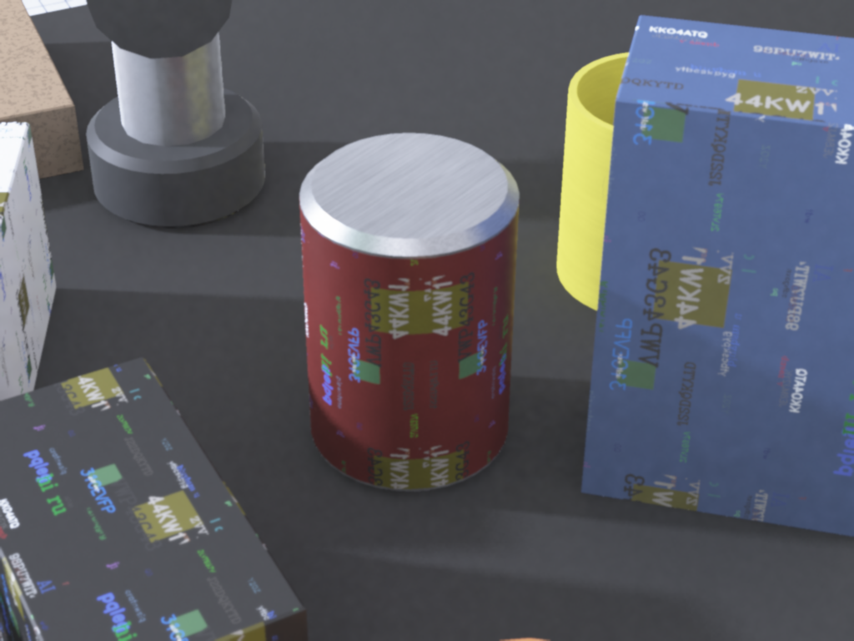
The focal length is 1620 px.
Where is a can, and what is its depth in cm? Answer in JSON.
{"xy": [409, 308], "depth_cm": 52.9}
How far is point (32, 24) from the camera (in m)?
0.796
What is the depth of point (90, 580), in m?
0.440
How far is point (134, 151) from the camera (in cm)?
70.3
